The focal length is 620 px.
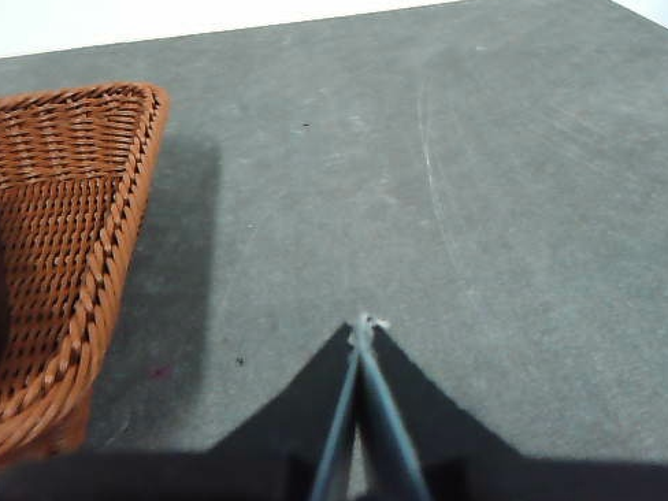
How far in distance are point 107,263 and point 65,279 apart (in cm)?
10.7

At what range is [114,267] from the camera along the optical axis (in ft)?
0.82

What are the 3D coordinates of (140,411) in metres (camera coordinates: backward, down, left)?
(-0.281, 0.070, 0.084)

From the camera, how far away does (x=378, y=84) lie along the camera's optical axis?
1.796ft

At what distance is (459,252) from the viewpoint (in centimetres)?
34.6

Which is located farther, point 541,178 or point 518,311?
point 541,178

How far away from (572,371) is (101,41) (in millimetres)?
634

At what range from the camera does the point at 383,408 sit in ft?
0.32

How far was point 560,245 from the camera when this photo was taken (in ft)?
1.12

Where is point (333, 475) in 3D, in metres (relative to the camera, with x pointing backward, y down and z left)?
(-0.092, 0.033, 0.000)

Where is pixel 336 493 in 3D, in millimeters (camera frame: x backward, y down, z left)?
(-96, 37, 0)

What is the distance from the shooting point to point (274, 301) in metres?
0.33

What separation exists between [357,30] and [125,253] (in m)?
0.49

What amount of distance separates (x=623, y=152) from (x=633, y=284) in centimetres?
14.0

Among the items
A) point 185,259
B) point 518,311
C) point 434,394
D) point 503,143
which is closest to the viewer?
point 434,394

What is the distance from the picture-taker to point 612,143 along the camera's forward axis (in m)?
0.42

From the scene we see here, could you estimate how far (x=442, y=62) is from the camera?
0.58 m

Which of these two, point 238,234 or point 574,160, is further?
point 574,160

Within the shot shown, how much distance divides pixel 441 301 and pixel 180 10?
53.1 centimetres

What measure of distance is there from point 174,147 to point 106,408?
0.814 feet

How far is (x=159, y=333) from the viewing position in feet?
1.05

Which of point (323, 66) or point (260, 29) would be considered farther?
point (260, 29)

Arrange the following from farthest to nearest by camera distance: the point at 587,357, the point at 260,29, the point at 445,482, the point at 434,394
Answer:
1. the point at 260,29
2. the point at 587,357
3. the point at 434,394
4. the point at 445,482
